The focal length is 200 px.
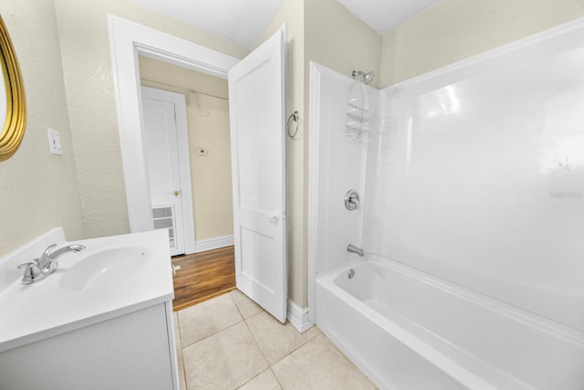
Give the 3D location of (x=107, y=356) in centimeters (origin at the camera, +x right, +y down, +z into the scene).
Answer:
(-52, 45, 56)

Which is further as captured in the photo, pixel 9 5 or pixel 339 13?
pixel 339 13

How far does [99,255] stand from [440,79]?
7.56 feet

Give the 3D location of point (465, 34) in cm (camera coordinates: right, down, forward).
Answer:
(112, -103, 128)

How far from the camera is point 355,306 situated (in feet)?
3.93

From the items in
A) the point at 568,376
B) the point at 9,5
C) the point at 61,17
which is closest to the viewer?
the point at 9,5

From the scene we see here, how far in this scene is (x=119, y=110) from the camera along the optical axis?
1333mm

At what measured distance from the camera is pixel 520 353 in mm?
1112

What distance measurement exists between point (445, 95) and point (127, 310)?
2.01 metres

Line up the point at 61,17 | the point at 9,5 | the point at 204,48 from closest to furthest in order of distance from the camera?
the point at 9,5, the point at 61,17, the point at 204,48

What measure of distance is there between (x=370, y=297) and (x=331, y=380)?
2.57 feet

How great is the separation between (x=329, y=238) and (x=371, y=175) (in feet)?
2.32

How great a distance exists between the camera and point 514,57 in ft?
3.69

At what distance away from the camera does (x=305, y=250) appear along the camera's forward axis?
147 centimetres

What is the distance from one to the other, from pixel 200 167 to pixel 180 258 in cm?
122

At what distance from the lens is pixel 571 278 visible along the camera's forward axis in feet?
3.36

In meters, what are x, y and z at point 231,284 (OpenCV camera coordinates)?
(-0.63, 0.93, 2.06)

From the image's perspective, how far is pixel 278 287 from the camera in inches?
59.3

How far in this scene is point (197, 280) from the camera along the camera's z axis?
2.11 m

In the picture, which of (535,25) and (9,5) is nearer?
(9,5)

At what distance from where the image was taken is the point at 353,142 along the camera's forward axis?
1.62 meters

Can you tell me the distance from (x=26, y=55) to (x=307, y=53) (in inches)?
54.1
